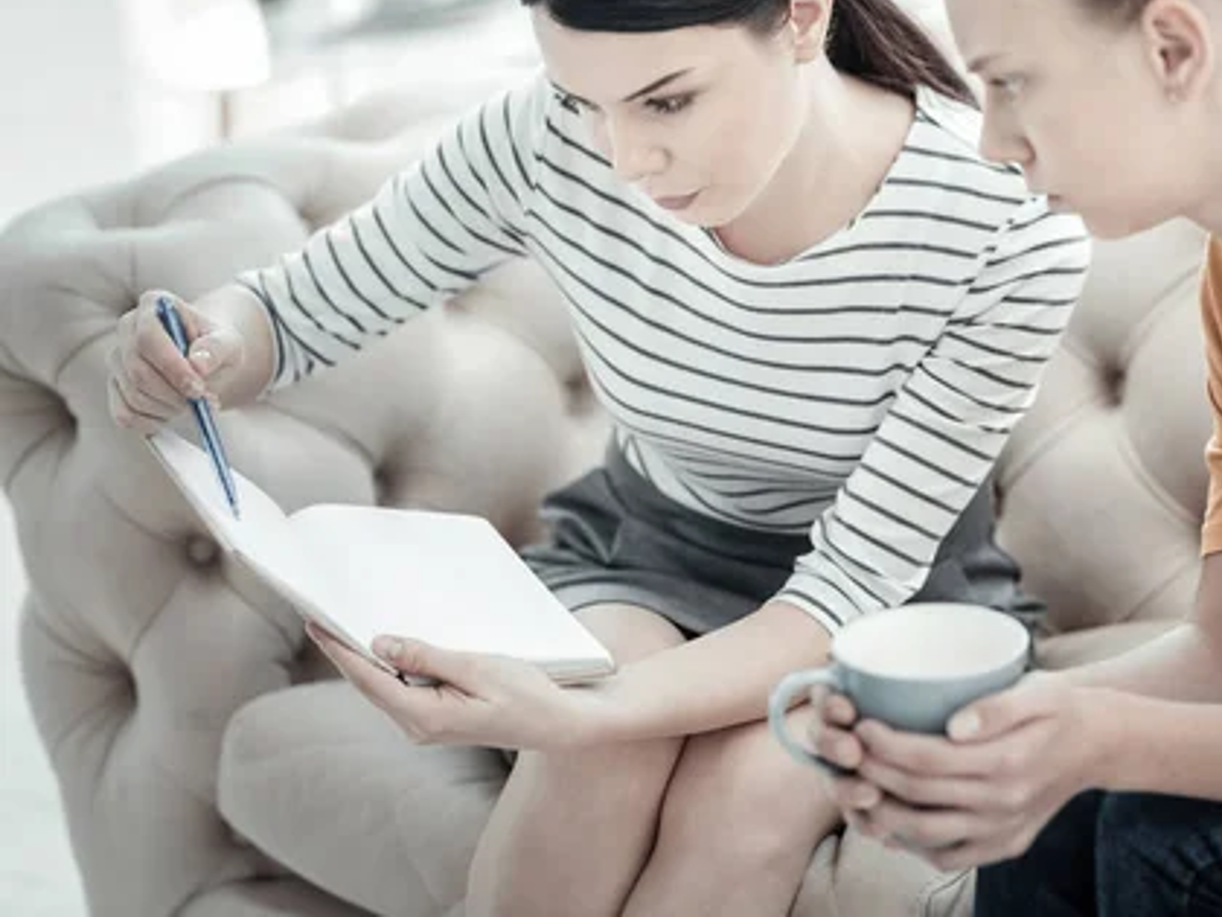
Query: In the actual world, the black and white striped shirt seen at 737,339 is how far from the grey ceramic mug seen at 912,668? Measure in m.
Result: 0.428 meters.
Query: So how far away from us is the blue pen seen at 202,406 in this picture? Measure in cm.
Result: 175.0 centimeters.
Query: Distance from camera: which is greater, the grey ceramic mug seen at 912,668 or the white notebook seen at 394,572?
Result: The white notebook.
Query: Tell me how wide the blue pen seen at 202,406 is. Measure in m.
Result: 0.010 meters.
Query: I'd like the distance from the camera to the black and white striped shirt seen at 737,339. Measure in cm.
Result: 178.7 centimeters.
